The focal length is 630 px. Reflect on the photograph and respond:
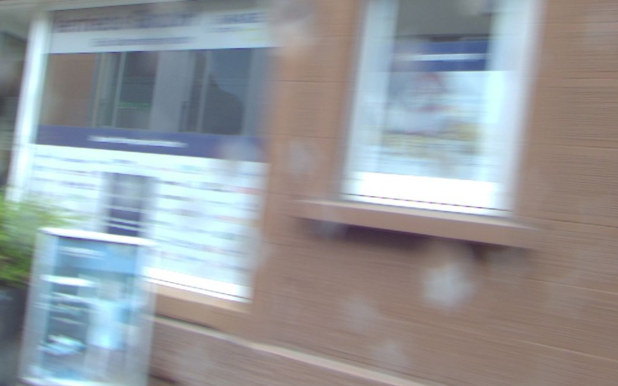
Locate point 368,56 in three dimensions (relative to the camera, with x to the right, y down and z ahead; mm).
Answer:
(342, -763, 3728)

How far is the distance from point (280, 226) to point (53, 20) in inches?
116

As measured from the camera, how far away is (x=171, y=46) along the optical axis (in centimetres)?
457

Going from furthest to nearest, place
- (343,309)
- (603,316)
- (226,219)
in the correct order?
(226,219), (343,309), (603,316)

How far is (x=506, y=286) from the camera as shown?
3087mm

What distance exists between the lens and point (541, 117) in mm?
3100

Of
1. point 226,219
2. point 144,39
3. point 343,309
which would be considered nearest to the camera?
point 343,309

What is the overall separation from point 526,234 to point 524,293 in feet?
0.88

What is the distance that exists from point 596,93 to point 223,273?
2.41 meters

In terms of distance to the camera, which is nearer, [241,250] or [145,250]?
[145,250]

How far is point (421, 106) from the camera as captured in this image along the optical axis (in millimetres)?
3617

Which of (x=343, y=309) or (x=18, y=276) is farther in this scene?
(x=18, y=276)

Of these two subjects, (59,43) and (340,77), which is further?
(59,43)

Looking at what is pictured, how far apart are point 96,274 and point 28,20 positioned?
3.11m

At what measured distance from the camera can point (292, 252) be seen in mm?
3649

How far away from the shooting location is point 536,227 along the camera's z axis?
3.06m

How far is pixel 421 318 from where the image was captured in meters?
3.24

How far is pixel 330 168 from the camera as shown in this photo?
362 cm

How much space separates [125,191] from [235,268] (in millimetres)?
1123

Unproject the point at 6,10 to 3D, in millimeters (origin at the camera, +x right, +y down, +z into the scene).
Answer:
(-2681, -1555, 5465)

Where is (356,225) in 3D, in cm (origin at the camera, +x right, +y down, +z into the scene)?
(25, 17, 340)

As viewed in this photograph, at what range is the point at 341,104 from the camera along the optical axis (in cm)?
363

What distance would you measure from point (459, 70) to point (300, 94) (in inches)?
35.6
